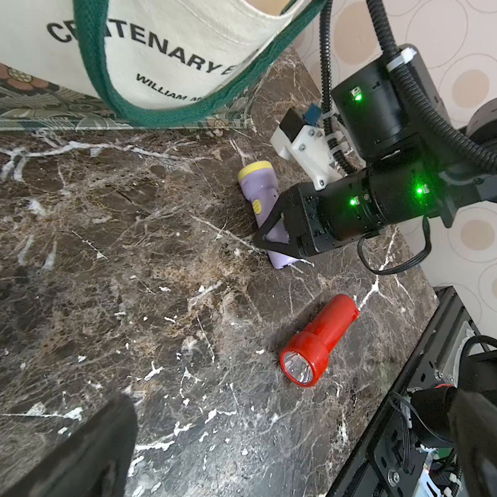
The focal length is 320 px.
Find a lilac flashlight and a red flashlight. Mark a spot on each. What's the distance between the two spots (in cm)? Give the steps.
Lilac flashlight: pixel (257, 178), depth ≈ 38.2 cm
Red flashlight: pixel (305, 354), depth ≈ 31.3 cm
Gap in the image plane ≈ 18.1 cm
Depth gap = 38.2 - 31.3 = 6.9 cm
Straight-line distance = sqrt(gap in the image plane^2 + depth gap^2) = sqrt(18.1^2 + 6.9^2) = 19.4 cm
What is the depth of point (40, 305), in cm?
23.4
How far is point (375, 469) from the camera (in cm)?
35.6
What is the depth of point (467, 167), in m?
0.205
